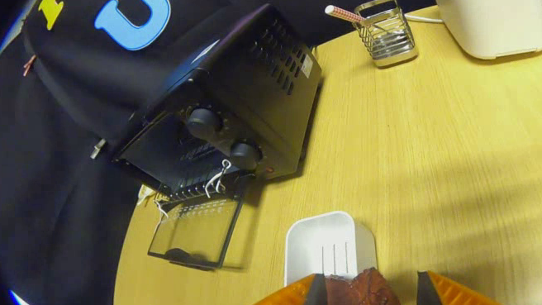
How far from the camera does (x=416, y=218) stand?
0.205m

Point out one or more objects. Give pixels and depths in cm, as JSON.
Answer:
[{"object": "table", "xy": [532, 191], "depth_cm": 13.8}]

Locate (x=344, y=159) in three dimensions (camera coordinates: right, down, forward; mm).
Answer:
(88, 10, 317)

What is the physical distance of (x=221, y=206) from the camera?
0.437 meters

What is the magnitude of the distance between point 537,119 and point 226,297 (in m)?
0.435

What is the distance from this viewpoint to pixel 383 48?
37.2 cm

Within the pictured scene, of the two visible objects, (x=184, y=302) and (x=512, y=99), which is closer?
(x=512, y=99)

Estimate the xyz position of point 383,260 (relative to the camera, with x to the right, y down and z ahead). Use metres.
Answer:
(0.091, 0.108, 0.200)

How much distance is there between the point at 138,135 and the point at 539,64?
0.543 m

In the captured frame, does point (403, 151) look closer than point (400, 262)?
No

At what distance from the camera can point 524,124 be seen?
0.576 feet

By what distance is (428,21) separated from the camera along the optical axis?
42.0cm

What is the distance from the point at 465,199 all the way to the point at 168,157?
1.667ft

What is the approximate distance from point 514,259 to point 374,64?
1.352 ft

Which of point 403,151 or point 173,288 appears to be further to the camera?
point 173,288

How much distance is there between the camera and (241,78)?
297mm

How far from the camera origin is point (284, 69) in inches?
14.62

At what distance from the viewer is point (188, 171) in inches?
20.54
